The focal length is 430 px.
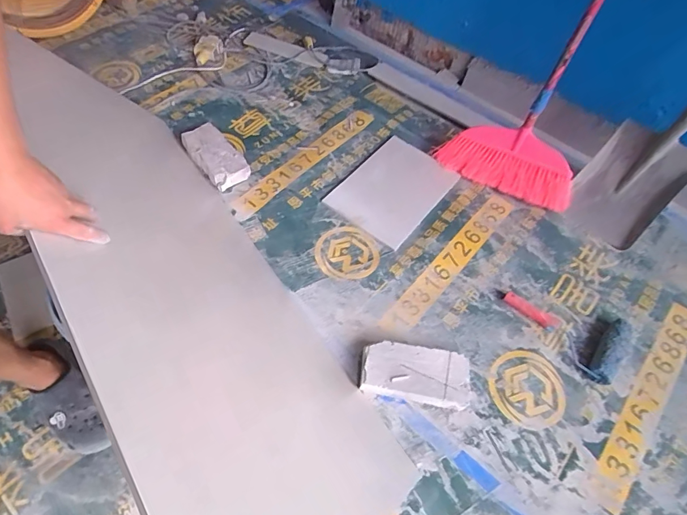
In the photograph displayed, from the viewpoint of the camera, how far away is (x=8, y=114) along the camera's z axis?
0.401m

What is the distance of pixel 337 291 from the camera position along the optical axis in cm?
102.4

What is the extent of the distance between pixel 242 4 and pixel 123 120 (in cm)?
78.1

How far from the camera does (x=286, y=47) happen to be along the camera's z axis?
1.458 meters

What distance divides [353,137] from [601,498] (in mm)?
1005

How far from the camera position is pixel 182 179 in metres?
1.113

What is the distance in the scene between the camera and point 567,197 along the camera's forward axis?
1.169 metres

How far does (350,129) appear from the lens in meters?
1.293

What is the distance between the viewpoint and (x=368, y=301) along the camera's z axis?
1012 mm

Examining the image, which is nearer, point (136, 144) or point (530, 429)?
point (530, 429)

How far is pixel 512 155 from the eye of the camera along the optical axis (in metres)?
1.186

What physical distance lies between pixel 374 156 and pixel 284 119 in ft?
0.987

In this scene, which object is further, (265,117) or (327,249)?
(265,117)

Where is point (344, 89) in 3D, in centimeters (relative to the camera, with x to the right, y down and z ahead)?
(-0.2, -53.7, 138.5)

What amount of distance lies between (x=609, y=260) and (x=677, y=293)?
182 millimetres

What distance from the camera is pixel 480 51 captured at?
136.0cm

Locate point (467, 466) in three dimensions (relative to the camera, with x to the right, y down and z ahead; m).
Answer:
(0.235, 0.401, 0.862)

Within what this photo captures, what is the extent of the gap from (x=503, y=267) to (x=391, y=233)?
0.286 m

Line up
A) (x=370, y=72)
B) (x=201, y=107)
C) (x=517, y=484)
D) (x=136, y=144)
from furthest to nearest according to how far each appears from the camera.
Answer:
(x=370, y=72)
(x=201, y=107)
(x=136, y=144)
(x=517, y=484)

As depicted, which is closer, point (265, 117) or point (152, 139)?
point (152, 139)

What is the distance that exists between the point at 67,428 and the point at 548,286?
1.109 metres

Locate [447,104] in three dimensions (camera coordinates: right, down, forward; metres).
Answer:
(0.323, -0.481, 1.401)

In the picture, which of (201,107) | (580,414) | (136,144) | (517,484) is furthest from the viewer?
(201,107)
